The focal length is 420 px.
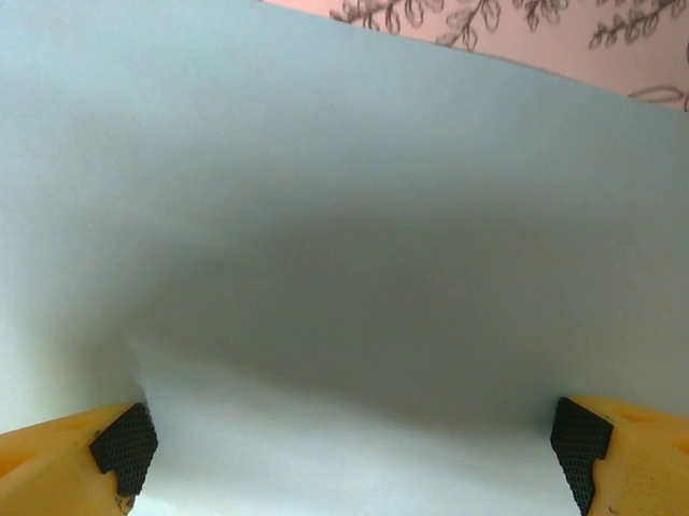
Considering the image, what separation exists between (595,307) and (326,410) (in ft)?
0.196

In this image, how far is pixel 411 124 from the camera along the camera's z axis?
7.3 centimetres

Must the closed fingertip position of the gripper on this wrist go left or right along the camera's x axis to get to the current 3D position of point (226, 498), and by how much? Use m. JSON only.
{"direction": "left", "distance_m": 0.030}

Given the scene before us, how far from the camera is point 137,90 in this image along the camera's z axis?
0.070 meters

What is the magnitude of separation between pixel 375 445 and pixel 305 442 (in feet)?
0.052

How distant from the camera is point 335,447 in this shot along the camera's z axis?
0.310ft

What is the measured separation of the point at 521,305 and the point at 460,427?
3.1 centimetres

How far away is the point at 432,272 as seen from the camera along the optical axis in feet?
0.266

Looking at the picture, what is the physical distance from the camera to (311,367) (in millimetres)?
88

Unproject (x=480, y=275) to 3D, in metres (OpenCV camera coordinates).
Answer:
(0.026, 0.004, 0.082)

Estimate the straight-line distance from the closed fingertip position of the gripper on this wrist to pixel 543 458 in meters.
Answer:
0.045

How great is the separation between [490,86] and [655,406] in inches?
3.10

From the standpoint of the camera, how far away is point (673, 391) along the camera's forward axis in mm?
90

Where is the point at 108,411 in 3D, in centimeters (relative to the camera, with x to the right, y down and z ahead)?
(-4.7, 3.0, 8.2)

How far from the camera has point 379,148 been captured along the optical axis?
0.242 feet

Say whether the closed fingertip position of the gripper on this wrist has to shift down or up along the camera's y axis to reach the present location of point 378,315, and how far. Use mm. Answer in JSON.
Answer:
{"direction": "up", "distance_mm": 24}

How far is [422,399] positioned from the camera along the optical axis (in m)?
0.091

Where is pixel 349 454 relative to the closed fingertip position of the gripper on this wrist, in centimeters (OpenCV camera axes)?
(-0.1, 0.9, 0.2)

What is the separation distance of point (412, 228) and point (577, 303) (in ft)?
0.122

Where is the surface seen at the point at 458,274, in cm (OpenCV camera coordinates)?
(2.1, 0.3, 8.1)

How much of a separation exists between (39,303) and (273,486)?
0.064m

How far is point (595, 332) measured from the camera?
0.086m
